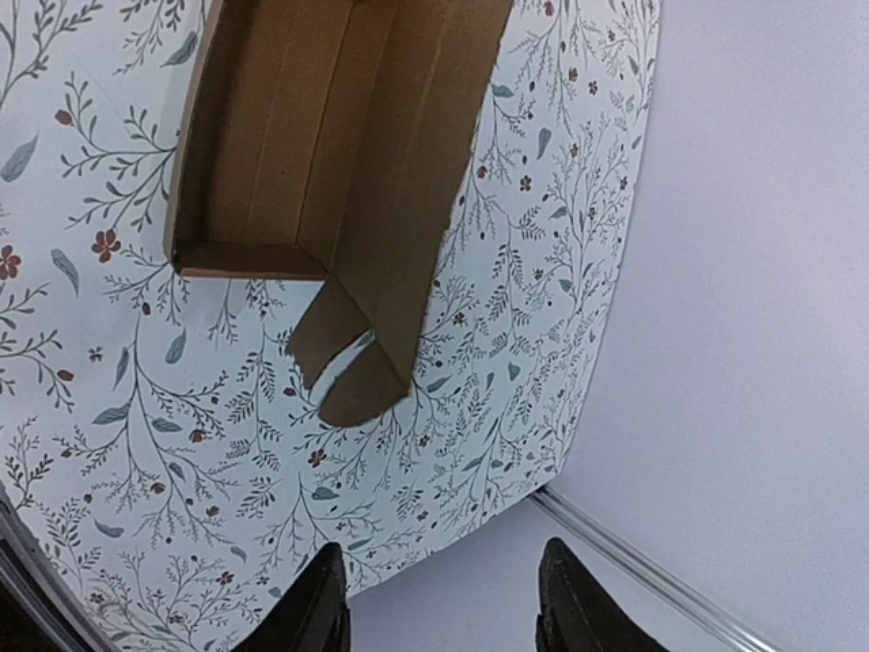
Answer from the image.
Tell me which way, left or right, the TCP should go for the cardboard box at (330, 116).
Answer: left
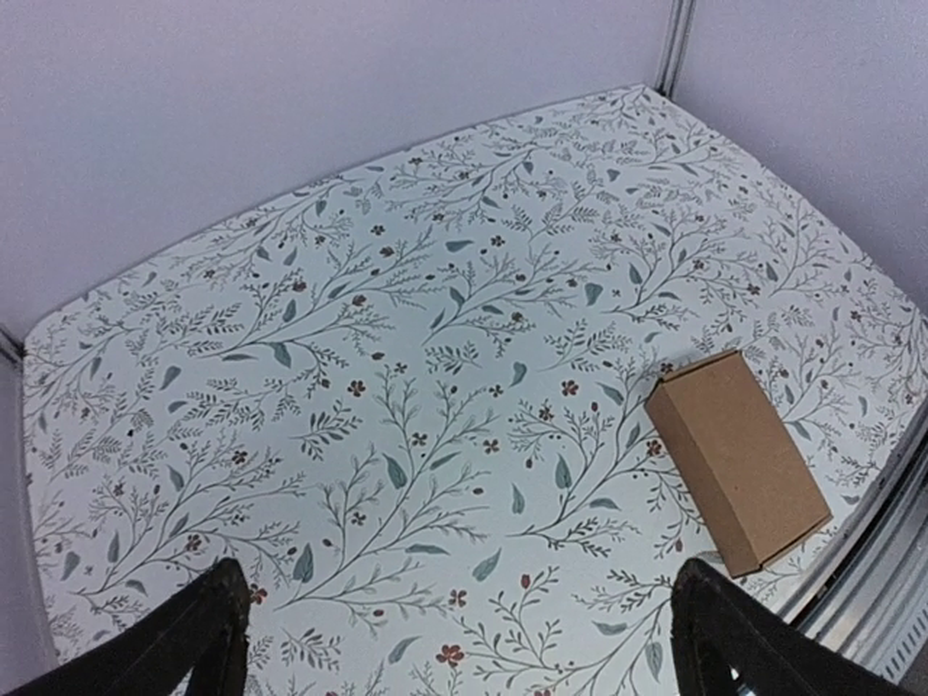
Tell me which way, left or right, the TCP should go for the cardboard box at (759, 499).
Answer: right
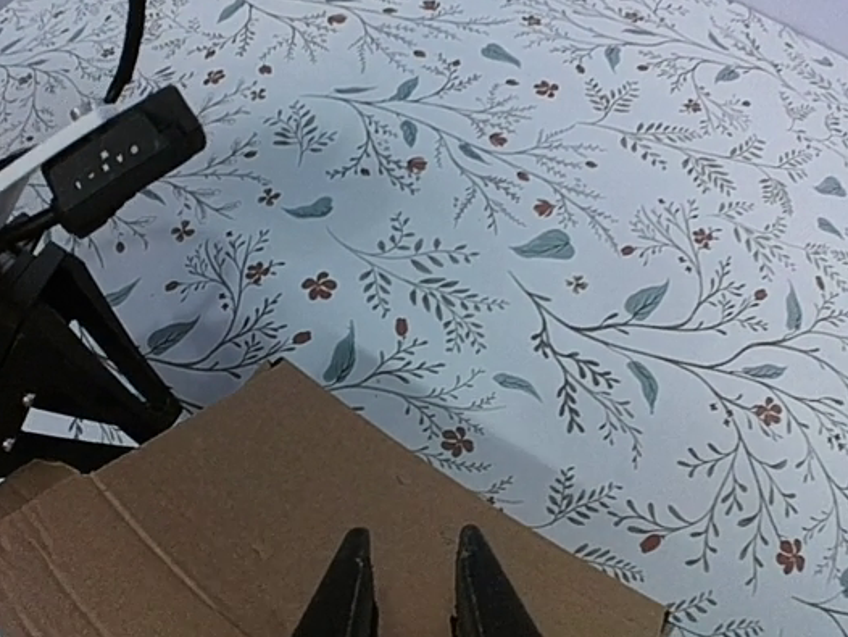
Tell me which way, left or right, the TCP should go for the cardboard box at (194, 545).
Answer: left
